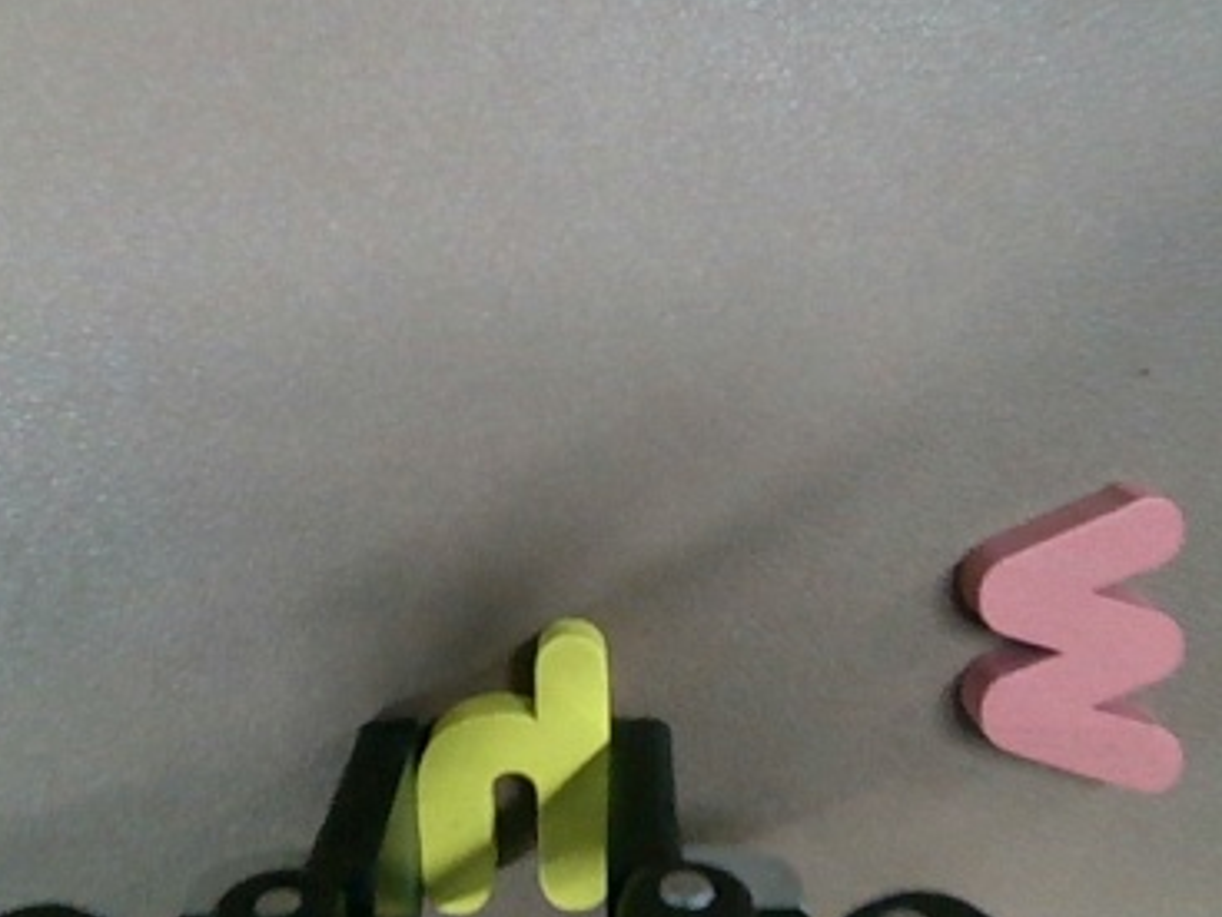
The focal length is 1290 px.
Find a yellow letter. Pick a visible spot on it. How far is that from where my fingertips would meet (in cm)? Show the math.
Where the fingertips would meet: pixel (513, 785), depth ≈ 16.4 cm
Yellow letter: pixel (549, 742), depth ≈ 14.8 cm
Forward = object depth − fingertip depth = 14.8 − 16.4 = -1.6 cm
Right of the fingertips ≈ 0.5 cm
Down from the fingertips ≈ -1.1 cm
Straight-line distance = √(forward² + right² + down²) = √((-1.6)² + 0.5² + (-1.1)²) = 2.0 cm
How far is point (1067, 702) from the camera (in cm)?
15.0
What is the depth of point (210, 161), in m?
0.150
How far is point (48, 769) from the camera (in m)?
0.157
